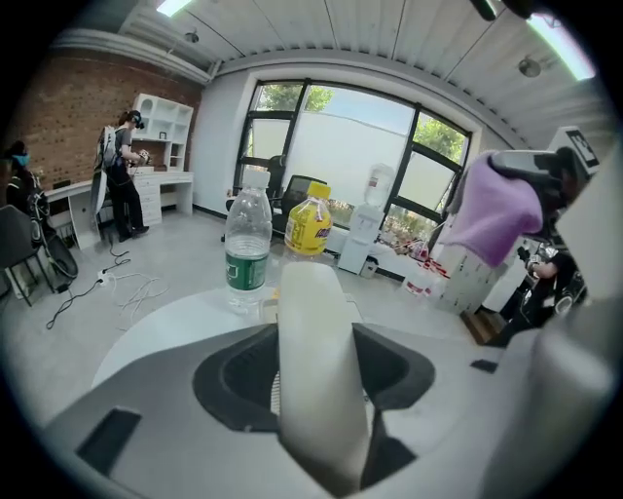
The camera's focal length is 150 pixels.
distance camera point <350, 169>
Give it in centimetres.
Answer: 197.1
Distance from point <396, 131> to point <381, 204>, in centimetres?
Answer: 124.9
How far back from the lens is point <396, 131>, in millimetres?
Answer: 1597
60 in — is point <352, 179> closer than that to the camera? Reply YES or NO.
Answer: NO
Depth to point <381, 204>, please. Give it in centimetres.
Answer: 160.6
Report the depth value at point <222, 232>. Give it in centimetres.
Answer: 194.9
